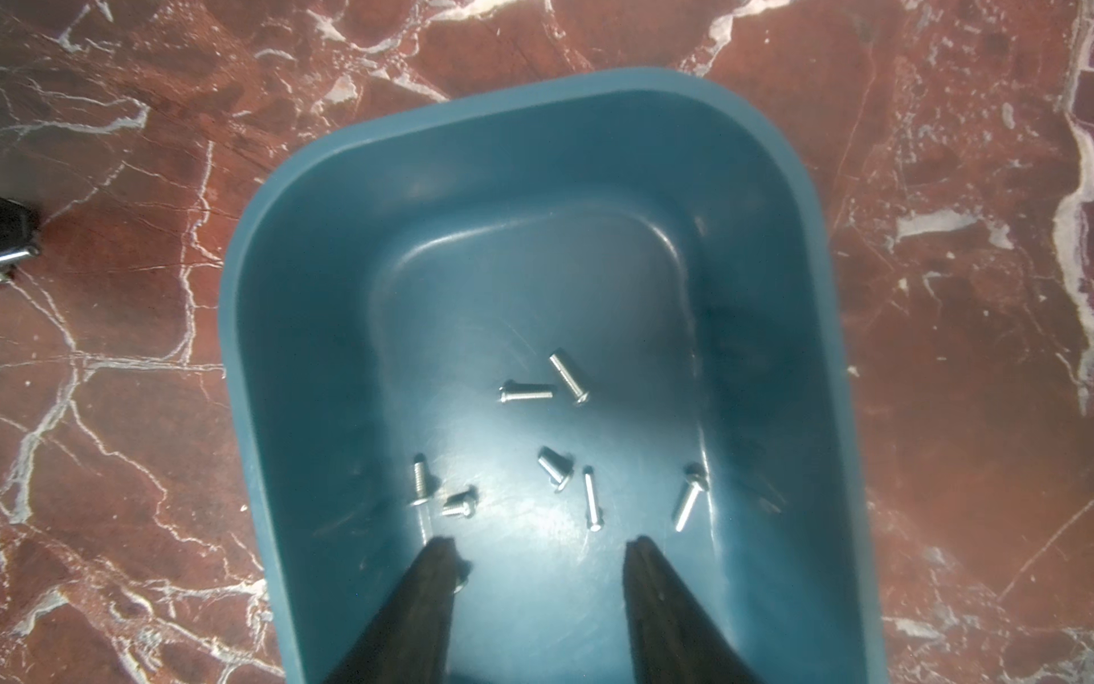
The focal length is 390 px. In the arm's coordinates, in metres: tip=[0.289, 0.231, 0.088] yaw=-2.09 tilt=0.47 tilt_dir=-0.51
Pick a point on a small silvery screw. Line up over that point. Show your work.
Small silvery screw: pixel (556, 357)
Going straight down, the gripper lands at: (541, 461)
Error right in the picture: about 0.006 m
Error up in the picture: about 0.042 m
Picture right, in the arm's axes = (cos(yaw), sin(yaw)) = (cos(-2.09), sin(-2.09)) = (-0.496, -0.868)
Picture up, in the arm's axes = (-sin(yaw), cos(yaw)) = (0.868, -0.496)
Move = error right * picture right + error up * picture up = 0.006 * (-0.496, -0.868) + 0.042 * (0.868, -0.496) = (0.033, -0.026) m
New position = tip + move = (0.289, 0.231) + (0.033, -0.026) = (0.322, 0.205) m
Length of the move = sqrt(0.033^2 + (-0.026)^2) = 0.042 m
Lined up to begin with (within 0.02 m)? 0.042 >= 0.02, so no
